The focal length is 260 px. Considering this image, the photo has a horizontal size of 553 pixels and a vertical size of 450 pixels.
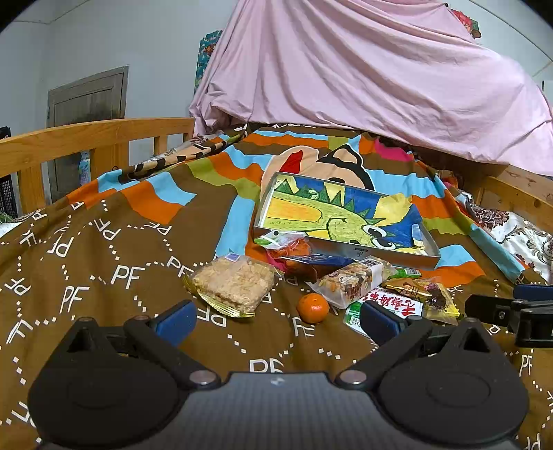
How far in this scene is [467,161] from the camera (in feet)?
2.598

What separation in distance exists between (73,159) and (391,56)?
6.202 feet

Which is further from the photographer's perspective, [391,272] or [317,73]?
[317,73]

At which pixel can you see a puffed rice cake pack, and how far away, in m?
(233, 282), 0.267 m

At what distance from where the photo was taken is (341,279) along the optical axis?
0.295 m

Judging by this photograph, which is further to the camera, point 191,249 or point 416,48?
point 416,48

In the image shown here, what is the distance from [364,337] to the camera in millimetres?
260

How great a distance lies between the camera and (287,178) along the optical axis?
0.618 m

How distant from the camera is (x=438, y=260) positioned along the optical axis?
0.409 metres

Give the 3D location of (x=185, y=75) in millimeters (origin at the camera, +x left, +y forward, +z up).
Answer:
(475, 1048, 844)

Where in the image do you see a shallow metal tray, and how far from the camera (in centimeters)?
[397,255], 41.3 centimeters

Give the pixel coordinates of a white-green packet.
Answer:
(386,305)

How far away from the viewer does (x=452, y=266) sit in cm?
40.1

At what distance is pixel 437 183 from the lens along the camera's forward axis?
2.168ft

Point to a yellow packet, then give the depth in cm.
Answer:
(437, 299), 29.6 cm

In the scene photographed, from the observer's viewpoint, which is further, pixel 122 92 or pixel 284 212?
pixel 122 92

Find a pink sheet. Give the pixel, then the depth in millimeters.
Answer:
(380, 86), 735 millimeters

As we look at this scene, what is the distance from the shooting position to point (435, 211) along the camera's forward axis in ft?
1.945

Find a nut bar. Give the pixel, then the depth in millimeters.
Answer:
[352,281], 296 millimeters

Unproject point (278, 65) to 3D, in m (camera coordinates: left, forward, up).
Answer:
(0.004, 0.855, 0.703)

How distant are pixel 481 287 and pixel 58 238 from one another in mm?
595

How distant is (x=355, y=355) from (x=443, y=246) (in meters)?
0.379

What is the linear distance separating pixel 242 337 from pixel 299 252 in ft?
0.576
